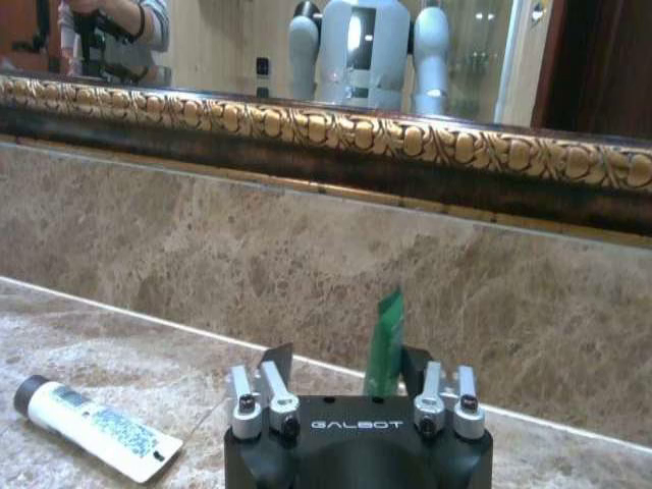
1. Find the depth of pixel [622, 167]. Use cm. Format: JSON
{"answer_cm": 23.3}
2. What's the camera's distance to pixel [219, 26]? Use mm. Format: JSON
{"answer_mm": 2447}
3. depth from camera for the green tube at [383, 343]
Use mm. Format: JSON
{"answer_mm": 191}
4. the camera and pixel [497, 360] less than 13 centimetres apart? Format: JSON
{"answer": false}
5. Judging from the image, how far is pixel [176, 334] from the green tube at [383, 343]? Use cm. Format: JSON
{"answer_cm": 23.9}
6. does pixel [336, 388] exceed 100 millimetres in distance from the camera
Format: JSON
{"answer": true}
